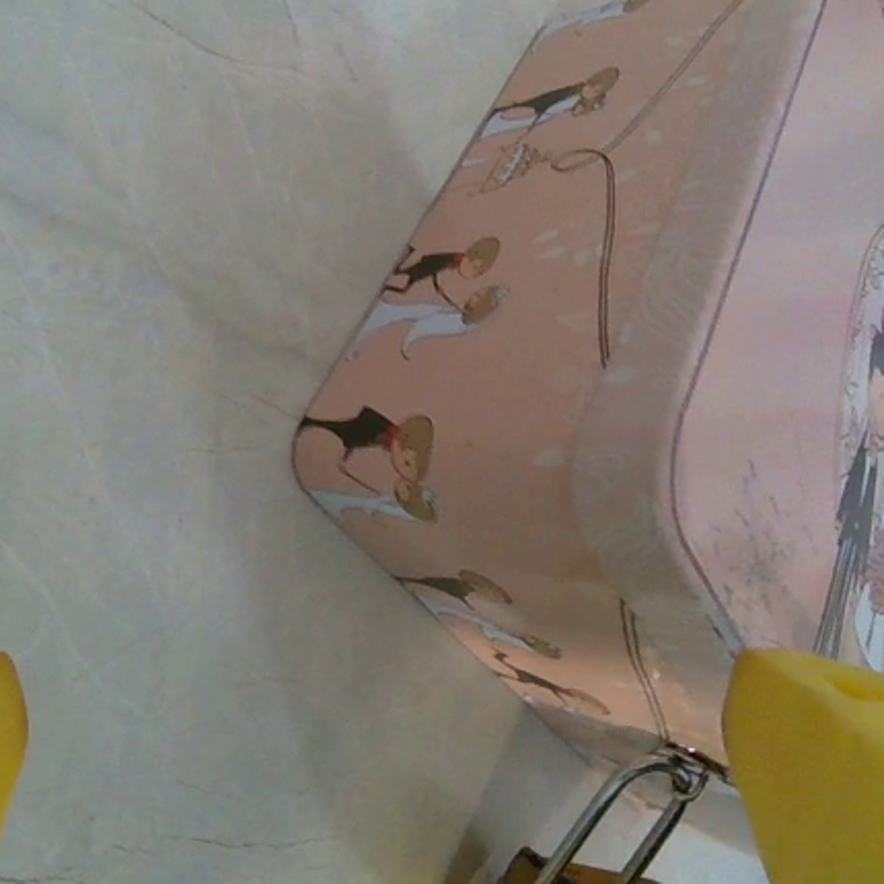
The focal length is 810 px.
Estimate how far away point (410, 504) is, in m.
0.16
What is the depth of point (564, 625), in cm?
16.7
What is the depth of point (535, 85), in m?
0.22
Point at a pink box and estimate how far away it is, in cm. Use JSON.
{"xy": [638, 416], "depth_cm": 12.4}
